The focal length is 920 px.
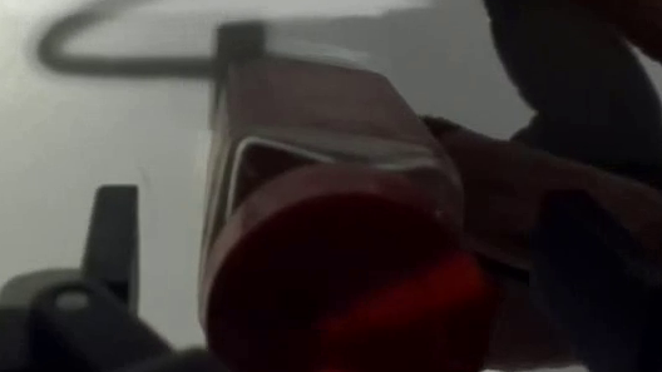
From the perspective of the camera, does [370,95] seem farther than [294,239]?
Yes

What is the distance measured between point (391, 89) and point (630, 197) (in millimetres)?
60

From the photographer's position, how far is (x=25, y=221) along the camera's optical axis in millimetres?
247

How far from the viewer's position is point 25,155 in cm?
24.0

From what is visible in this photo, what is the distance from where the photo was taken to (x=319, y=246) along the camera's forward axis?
0.510 feet

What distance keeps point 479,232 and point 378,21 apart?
0.06m

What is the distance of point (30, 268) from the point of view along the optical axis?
0.825 ft

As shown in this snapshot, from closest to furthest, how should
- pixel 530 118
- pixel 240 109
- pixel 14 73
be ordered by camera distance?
pixel 240 109 < pixel 14 73 < pixel 530 118

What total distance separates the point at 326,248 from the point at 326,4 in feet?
0.33

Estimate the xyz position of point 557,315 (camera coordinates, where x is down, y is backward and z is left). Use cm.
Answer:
(2.1, -16.7, -3.7)

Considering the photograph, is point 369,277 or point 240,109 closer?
point 369,277

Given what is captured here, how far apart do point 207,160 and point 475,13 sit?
7.9cm

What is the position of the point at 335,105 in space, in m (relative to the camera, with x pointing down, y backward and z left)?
(-0.017, -0.201, -0.001)

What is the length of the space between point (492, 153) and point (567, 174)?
16 millimetres

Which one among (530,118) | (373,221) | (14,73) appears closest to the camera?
(373,221)

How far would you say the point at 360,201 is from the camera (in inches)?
6.06

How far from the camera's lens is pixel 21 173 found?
242 mm

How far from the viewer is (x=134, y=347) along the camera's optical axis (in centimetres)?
10.7

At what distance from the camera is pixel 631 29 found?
0.20 m

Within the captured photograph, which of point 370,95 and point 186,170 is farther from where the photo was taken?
point 186,170

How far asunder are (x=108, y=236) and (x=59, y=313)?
0.96 inches

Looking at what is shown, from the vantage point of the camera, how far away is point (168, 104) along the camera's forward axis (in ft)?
0.79

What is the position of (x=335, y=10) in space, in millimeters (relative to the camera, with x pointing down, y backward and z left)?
(-45, -237, -1)
